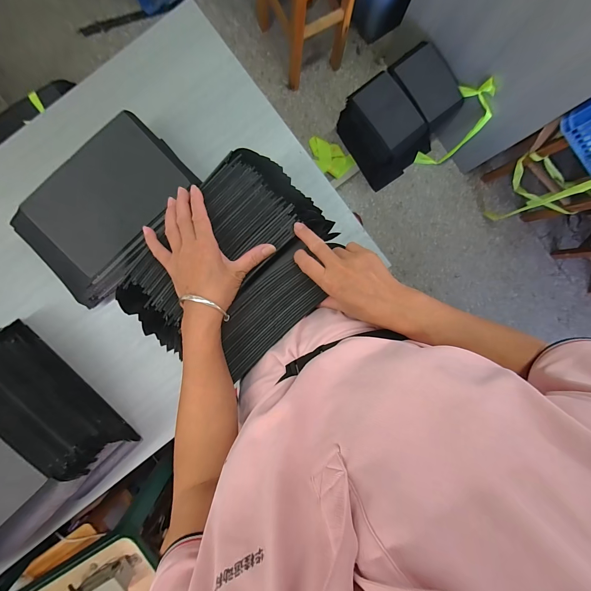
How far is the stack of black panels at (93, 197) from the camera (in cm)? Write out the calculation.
Edges: (168, 146), (48, 267)
Actual size ~ 28.8 cm
Apparent size = sqrt((168 - 48)**2 + (267 - 146)**2) = 170 px
Focal length ~ 290 px
Depth = focal length * actual size / apparent size = 290 * 28.8 / 170 = 49.1 cm
